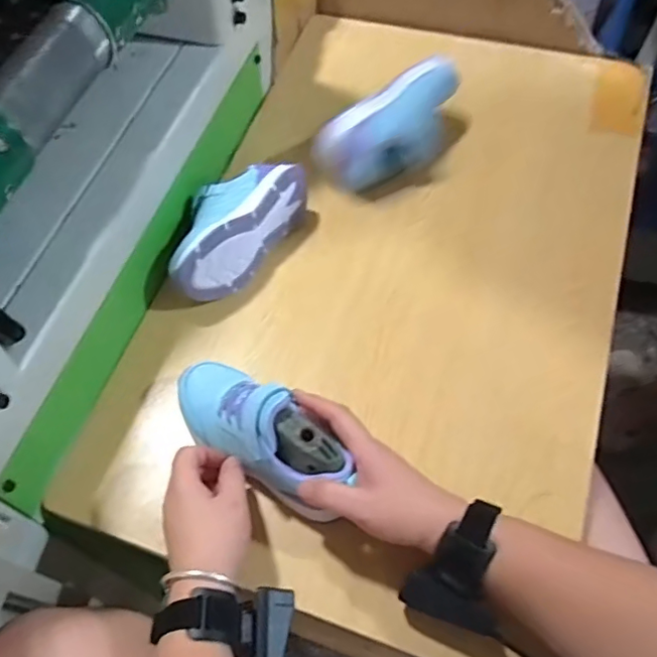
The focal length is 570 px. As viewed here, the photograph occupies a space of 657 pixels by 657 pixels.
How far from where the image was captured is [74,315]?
1.593ft

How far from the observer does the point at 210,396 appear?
522 mm

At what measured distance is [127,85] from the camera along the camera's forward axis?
24.96 inches

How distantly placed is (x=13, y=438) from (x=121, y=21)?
1.251 feet

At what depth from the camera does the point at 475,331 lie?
0.647 metres

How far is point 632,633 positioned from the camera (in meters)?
0.350

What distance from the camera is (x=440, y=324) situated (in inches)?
25.56

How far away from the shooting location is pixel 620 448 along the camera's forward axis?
1.360 m

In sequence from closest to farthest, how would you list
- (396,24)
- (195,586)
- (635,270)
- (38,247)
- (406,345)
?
(195,586) → (38,247) → (406,345) → (396,24) → (635,270)

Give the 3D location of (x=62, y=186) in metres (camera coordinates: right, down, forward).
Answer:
(-0.259, -0.135, 0.547)

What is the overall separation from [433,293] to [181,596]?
435 mm

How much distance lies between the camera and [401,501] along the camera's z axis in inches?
17.25

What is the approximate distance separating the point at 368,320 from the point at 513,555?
304 mm

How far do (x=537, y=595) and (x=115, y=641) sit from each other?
303 mm

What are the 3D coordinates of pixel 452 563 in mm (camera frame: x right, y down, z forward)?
(93, 180, 426)

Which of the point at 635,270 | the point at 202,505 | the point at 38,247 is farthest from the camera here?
the point at 635,270

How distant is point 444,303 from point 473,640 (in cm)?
35.3

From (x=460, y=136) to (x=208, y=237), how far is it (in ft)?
1.255

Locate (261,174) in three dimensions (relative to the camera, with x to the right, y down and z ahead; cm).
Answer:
(-7.8, -16.5, 65.2)

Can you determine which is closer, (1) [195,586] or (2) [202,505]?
(1) [195,586]

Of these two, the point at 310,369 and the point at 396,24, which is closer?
the point at 310,369

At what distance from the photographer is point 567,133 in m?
0.811

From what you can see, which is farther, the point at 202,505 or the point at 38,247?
the point at 38,247
